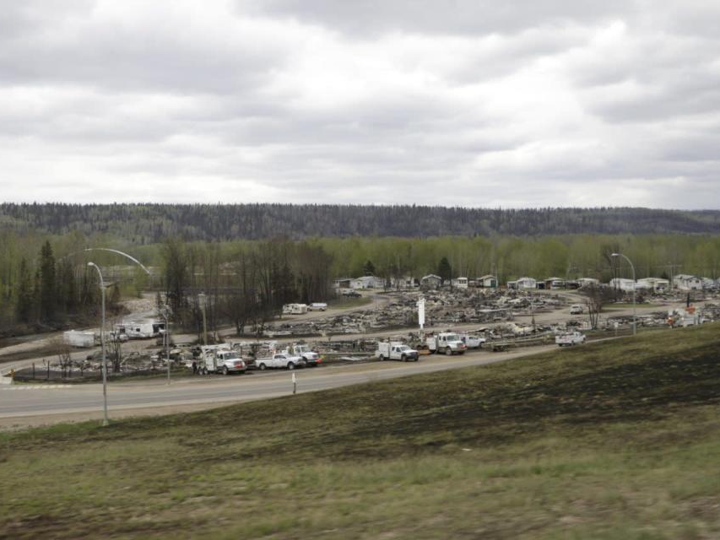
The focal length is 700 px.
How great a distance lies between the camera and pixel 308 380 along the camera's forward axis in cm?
4625

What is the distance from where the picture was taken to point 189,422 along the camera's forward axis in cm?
2958

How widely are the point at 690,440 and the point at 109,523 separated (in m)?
11.7

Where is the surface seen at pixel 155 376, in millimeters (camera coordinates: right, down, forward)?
(-16075, 8414, 55086)

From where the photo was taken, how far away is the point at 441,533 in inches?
387

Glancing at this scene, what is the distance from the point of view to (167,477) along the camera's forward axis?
16.6 meters

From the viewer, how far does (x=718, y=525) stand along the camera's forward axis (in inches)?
354

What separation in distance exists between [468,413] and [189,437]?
978 cm

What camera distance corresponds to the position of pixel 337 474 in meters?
15.1

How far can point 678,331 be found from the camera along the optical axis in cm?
3943

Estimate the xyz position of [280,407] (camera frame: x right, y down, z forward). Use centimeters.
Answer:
(-348, 606, 3078)

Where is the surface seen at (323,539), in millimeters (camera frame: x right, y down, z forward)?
(-522, 3879, 10088)

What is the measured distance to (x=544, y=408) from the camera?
72.1 feet

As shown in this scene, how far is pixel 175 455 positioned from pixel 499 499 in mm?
12140

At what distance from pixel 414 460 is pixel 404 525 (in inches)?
223

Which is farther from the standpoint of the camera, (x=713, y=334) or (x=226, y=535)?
(x=713, y=334)

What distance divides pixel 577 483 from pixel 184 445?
1433 centimetres

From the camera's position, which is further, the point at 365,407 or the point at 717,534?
the point at 365,407

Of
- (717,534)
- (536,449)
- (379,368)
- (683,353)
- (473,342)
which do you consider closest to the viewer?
(717,534)

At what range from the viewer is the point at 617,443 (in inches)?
611

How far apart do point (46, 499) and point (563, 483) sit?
1059 cm

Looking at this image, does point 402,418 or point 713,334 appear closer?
point 402,418

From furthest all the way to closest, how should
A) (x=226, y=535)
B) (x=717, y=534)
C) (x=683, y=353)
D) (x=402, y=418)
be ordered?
(x=683, y=353)
(x=402, y=418)
(x=226, y=535)
(x=717, y=534)
